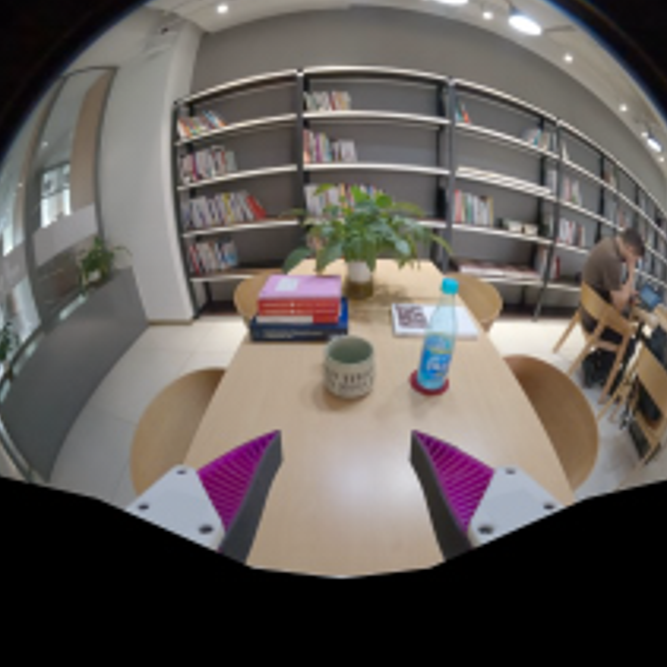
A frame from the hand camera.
(1) Under 10 ft from the camera, point <478, 156>?
Solution: yep
(2) how far away is point <425, 412> from the camera in this shot
Reply in plain English.
Solution: About 1.6 ft.
(3) Pick the farther one: point <273, 219> or point <485, 371>. Reply in plain English.
Solution: My answer is point <273, 219>.
(4) Let me know the depth of point <124, 238>. Reply in plain English.
Solution: Its depth is about 6.1 ft.
(5) Find the distance between point <520, 184> and the camera. Reply in plain English.
Solution: Somewhere near 5.2 ft.
(6) Given 2 ft, is point <188, 159> nearer the camera than that?
Solution: nope
(7) Next, the distance between point <425, 412> and point <124, 238>. Reply in plain English.
Solution: Roughly 8.9 ft.
